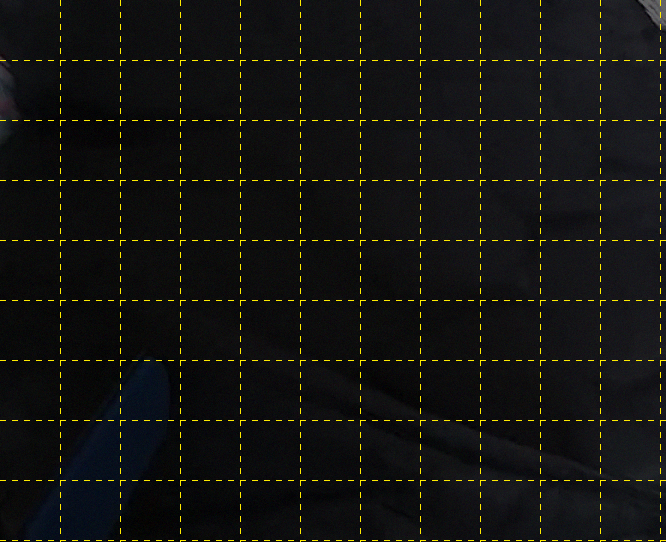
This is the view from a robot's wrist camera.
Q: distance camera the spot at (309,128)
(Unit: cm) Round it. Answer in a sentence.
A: The spot at (309,128) has a depth from the camera of 20 cm.
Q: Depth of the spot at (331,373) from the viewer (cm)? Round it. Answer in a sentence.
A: Measured from the camera, the spot at (331,373) is 17 cm away.
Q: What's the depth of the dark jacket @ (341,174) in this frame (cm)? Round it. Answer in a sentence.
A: In this image, the depth of the dark jacket @ (341,174) is roughly 20 cm.
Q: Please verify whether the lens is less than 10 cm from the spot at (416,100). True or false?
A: false
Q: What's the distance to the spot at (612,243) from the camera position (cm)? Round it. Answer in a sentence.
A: Relative to the camera, the spot at (612,243) sits at a depth of 25 cm.
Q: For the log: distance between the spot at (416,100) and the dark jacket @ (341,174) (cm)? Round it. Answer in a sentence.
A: As the crow flies, the spot at (416,100) to the dark jacket @ (341,174) is 5 cm.
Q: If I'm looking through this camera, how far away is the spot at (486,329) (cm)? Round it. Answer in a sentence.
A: From the look of it, the spot at (486,329) is 20 cm from the camera.
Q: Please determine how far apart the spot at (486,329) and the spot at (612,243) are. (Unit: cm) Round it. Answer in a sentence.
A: A straight line from the spot at (486,329) to the spot at (612,243) would be 9 cm long.
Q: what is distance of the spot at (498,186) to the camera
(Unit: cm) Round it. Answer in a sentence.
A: The depth of the spot at (498,186) is 23 cm.
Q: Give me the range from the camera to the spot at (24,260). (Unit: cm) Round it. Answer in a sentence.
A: The distance from the camera to the spot at (24,260) is 16 cm.
